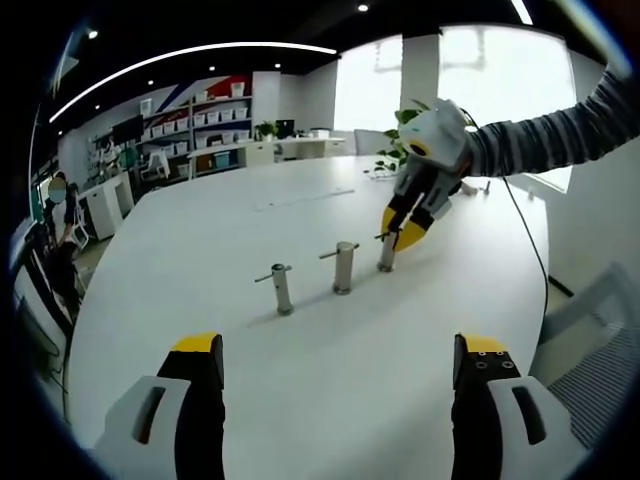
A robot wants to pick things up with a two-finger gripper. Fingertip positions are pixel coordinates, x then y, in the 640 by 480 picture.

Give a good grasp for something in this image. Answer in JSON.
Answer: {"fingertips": [[309, 277], [368, 261]]}

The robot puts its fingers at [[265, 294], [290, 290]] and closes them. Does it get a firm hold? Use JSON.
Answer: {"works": false, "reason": "too_narrow"}

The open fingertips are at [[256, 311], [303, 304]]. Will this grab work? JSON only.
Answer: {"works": false, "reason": "misses"}

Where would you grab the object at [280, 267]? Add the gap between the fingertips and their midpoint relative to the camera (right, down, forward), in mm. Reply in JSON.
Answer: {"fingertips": [[261, 308], [300, 276]], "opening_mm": 61, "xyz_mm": [-53, 47, 212]}

